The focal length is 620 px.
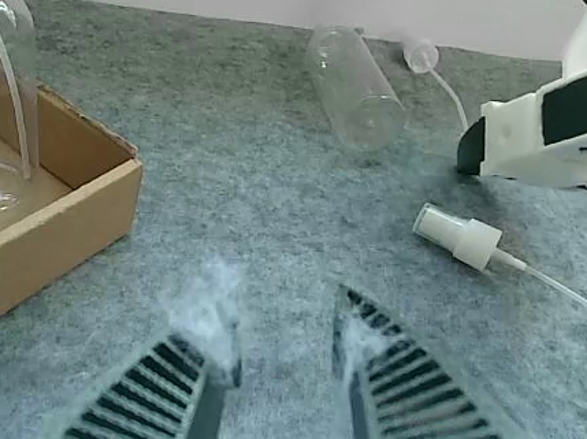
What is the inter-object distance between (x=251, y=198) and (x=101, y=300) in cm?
9.2

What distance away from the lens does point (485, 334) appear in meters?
0.274

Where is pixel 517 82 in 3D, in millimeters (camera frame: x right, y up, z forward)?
(163, 100, 452)

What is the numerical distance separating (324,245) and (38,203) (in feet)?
0.429

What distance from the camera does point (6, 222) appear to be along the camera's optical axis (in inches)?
10.26

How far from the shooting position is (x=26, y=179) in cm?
27.8

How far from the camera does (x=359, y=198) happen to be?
322mm

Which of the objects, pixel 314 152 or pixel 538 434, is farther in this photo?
pixel 314 152

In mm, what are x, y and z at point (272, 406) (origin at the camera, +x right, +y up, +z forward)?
(-8, -69, 228)

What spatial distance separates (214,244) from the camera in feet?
0.913

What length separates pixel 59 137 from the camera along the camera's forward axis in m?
0.284

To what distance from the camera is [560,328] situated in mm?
286

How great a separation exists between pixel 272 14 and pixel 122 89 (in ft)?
0.518

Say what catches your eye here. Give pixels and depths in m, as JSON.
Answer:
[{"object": "bare bottle", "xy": [353, 86], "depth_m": 0.401}, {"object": "box wall", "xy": [51, 240], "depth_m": 0.222}]

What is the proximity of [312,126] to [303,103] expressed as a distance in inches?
0.91

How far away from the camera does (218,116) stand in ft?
1.140

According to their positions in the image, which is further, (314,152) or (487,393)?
(314,152)

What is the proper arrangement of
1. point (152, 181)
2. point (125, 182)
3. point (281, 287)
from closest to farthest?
point (125, 182), point (281, 287), point (152, 181)
